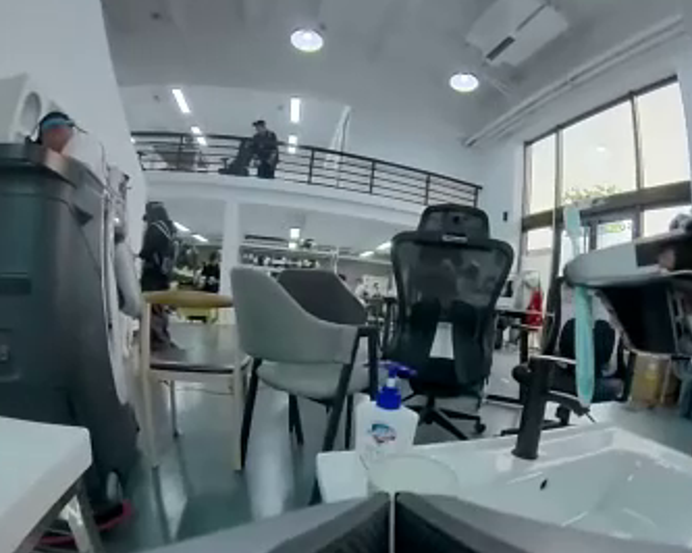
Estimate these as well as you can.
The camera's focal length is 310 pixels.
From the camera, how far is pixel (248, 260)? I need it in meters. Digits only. 5.89
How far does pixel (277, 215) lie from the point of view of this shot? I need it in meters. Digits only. 6.09
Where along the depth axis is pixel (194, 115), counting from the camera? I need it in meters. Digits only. 6.02
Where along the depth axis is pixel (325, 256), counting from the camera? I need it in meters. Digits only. 6.07
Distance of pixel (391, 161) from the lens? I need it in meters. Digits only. 6.36
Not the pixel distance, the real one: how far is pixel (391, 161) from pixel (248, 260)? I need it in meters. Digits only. 3.44
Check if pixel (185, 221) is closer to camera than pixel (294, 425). no
